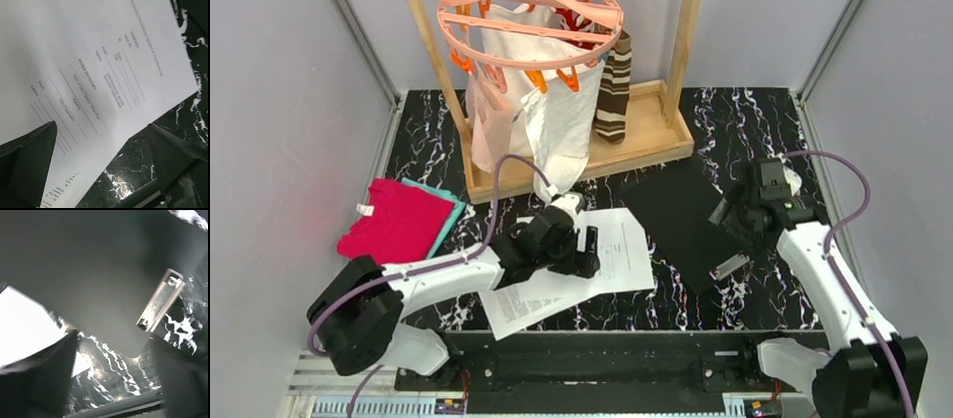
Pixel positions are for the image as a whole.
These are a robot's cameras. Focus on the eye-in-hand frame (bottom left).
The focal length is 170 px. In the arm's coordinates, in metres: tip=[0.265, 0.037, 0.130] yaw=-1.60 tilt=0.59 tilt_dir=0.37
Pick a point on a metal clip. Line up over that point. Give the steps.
Metal clip: at (160, 299)
Going straight down, the gripper lands at: (135, 303)
Error right in the picture ≈ 0.038 m
Error up in the picture ≈ 0.007 m
Picture right, in the arm's axes = (cos(yaw), sin(yaw)) = (cos(-1.60), sin(-1.60)) = (-0.029, -1.000)
Picture up, in the arm's axes = (-sin(yaw), cos(yaw)) = (1.000, -0.029)
Move = error right × picture right + error up × picture up = 0.038 × (-0.029, -1.000) + 0.007 × (1.000, -0.029) = (0.006, -0.038) m
New position = tip + move = (0.265, 0.037) + (0.006, -0.038) = (0.271, -0.001) m
Length of the move = √(0.006² + (-0.038)²) = 0.038 m
Already lined up (within 0.02 m)? 0.038 ≥ 0.02, so no
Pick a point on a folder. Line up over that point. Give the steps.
Folder: at (84, 275)
Going straight down, the gripper lands at: (135, 303)
Error right in the picture ≈ -0.080 m
Error up in the picture ≈ 0.041 m
Picture right, in the arm's axes = (cos(yaw), sin(yaw)) = (cos(-1.60), sin(-1.60)) = (-0.029, -1.000)
Picture up, in the arm's axes = (-sin(yaw), cos(yaw)) = (1.000, -0.029)
Move = error right × picture right + error up × picture up = -0.080 × (-0.029, -1.000) + 0.041 × (1.000, -0.029) = (0.043, 0.079) m
New position = tip + move = (0.265, 0.037) + (0.043, 0.079) = (0.308, 0.116) m
Length of the move = √(0.043² + 0.079²) = 0.090 m
Already lined up (within 0.02 m)? 0.090 ≥ 0.02, so no
